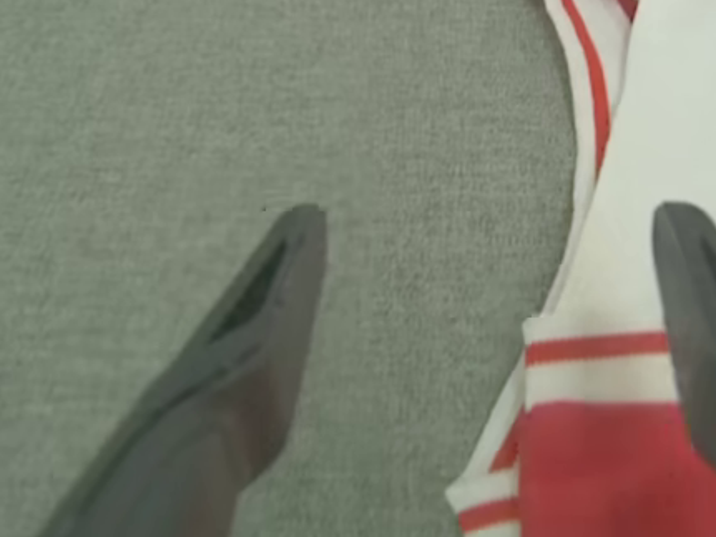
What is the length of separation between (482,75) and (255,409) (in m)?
0.126

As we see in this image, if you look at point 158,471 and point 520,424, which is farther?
point 520,424

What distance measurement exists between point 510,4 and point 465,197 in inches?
2.58

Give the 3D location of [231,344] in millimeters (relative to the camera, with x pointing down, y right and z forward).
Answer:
(8, -13, 88)

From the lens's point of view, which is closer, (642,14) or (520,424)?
(520,424)

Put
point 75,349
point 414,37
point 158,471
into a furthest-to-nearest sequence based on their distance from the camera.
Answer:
point 414,37, point 75,349, point 158,471

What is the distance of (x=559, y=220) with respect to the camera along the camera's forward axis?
165 millimetres

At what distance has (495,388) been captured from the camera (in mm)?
149

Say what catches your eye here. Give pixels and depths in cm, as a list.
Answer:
- sleeve hem (612, 363): 14.3 cm

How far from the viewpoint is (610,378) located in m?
0.142

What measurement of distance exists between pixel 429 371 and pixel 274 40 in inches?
3.90

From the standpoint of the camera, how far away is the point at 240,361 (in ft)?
0.282

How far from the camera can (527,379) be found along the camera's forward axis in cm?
14.5

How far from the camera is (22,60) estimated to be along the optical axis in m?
0.213

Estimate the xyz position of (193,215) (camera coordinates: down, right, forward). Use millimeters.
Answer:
(-12, -34, 178)

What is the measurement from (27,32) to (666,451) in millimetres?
186

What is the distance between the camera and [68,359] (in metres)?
0.163

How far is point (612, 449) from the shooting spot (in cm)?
13.6
